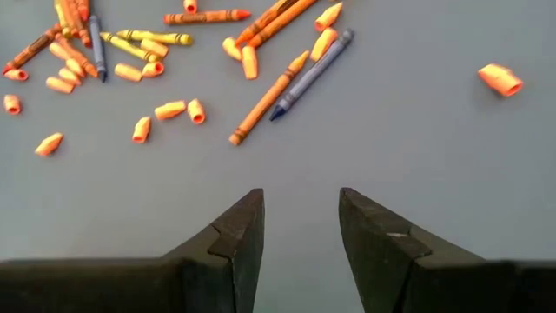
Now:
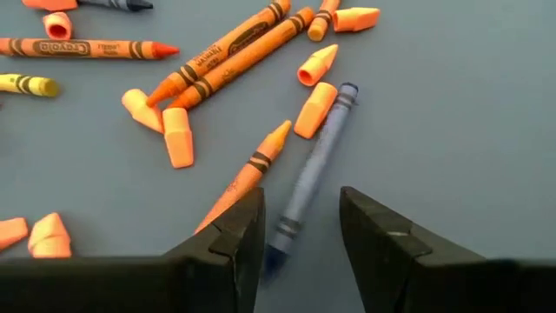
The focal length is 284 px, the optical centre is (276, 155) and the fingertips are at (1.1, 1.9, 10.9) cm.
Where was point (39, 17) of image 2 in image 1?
[182, 1]
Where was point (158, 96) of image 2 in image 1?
[240, 40]
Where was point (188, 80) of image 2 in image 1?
[255, 31]
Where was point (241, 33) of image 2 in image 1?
[285, 1]
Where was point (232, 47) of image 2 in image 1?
[280, 9]
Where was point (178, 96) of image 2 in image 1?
[250, 40]
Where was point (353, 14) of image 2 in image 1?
out of view
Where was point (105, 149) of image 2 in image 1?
[214, 70]
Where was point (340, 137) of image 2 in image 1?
[335, 60]
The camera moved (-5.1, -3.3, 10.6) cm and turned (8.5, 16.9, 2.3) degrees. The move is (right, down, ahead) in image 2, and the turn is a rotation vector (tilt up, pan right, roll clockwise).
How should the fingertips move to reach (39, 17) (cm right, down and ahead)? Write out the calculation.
Same point in image 1: (182, 1)
Lens distortion: small
Corrected for the turn = (182, 1) rotated by (-8.5, -16.9, -2.3) degrees = (81, 39)
Shift in x = 81 - 39 = 42 px
Pixels from centre = 81 - 276 = -195 px
Depth = (focal length * move right - pixels from centre * move ahead) / shift = (284 * (-5.1) - (-195) * 10.6) / 42 = (-1448.4 - (-2067)) / 42 = 618.6 / 42 = 14.7 cm
Right of the camera: about -12.4 cm
Down from the camera: about -7.3 cm
Offset = (right, down, depth) - fingertips = (-12.4, -7.3, 14.7) - (1.1, 1.9, 10.9) = (-13.5, -9.2, 3.8) cm
Between the fingers? no
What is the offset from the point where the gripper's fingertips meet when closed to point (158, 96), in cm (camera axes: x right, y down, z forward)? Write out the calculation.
Same point in image 1: (240, 40)
Lens distortion: small, but there's too little parallax to triangulate reliably
Depth: about 12.2 cm
Right of the camera = (x - centre x) * depth / focal length = (158 - 276) * 12.2 / 284 = -5.1 cm
Down from the camera = (y - centre y) * depth / focal length = (96 - 155) * 12.2 / 284 = -2.5 cm
Offset = (right, down, depth) - fingertips = (-5.1, -2.5, 12.2) - (1.1, 1.9, 10.9) = (-6.2, -4.4, 1.3) cm
Between the fingers? no
